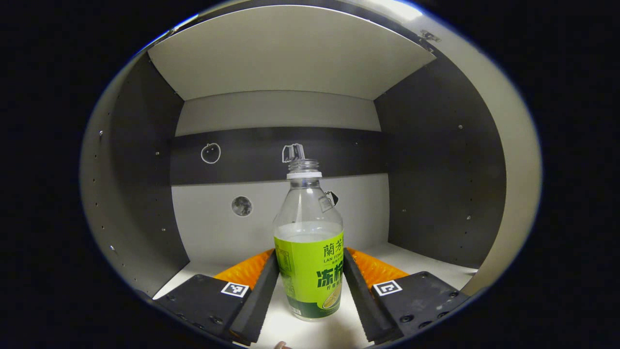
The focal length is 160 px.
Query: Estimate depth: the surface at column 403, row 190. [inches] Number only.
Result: 11.7
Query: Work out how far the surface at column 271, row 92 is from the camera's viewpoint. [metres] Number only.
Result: 0.293
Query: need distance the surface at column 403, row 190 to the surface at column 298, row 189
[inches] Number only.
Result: 11.0
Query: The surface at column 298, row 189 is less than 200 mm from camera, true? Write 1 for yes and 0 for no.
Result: 1
